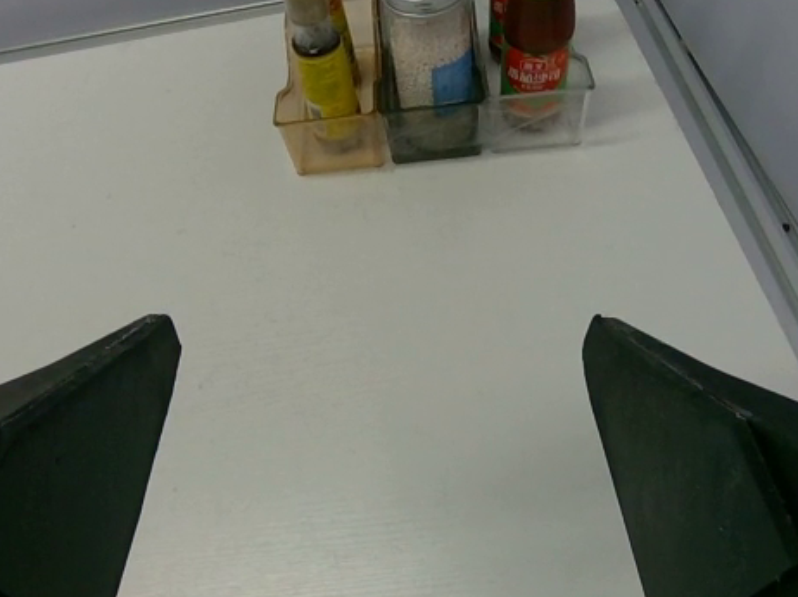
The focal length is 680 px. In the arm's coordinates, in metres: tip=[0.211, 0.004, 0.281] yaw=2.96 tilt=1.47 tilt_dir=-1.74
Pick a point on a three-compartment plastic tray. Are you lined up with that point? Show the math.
Three-compartment plastic tray: pixel (330, 150)
Where the gripper would land if lowered straight down: (450, 562)
Error right in the image ≈ -0.076 m
Error up in the image ≈ 0.295 m
Image right, in the arm's axes = (cos(yaw), sin(yaw)) = (cos(2.96), sin(2.96)) = (-0.984, 0.181)
Image up, in the arm's axes = (-sin(yaw), cos(yaw)) = (-0.181, -0.984)
Move = error right × image right + error up × image up = -0.076 × (-0.984, 0.181) + 0.295 × (-0.181, -0.984) = (0.021, -0.304) m
Goal = tip + move = (0.211, 0.004) + (0.021, -0.304) = (0.232, -0.300) m
Length of the move = √(0.021² + (-0.304)²) = 0.305 m
Lined up (within 0.02 m)? 0.305 ≥ 0.02, so no
